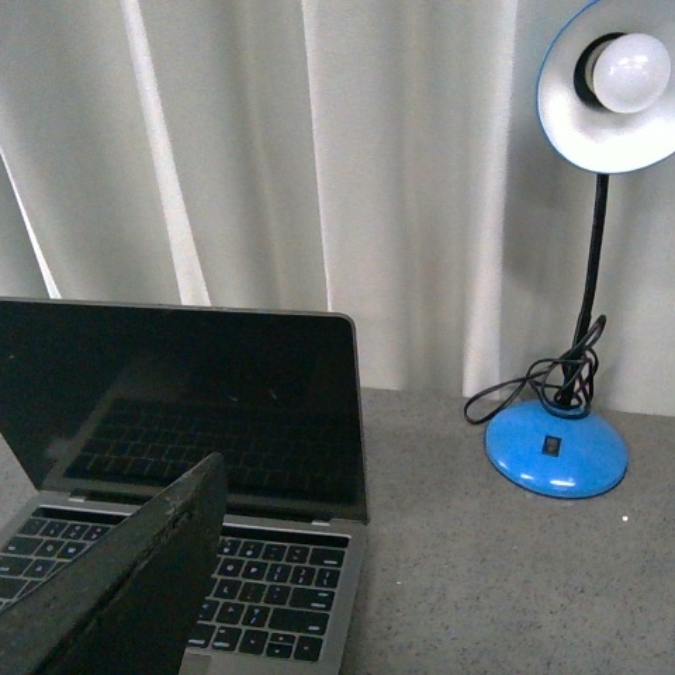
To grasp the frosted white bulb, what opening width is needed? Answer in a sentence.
The frosted white bulb has a width of 0.048 metres.
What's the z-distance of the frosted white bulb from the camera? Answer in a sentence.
By my estimate, the frosted white bulb is 0.360 metres from the camera.
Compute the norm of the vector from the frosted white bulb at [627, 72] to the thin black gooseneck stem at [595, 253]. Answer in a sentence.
The straight-line distance between the frosted white bulb and the thin black gooseneck stem is 0.170 metres.
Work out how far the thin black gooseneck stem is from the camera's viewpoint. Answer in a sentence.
The depth of the thin black gooseneck stem is 0.499 metres.
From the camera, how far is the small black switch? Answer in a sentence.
Along the camera's viewing axis, the small black switch is 0.527 metres out.
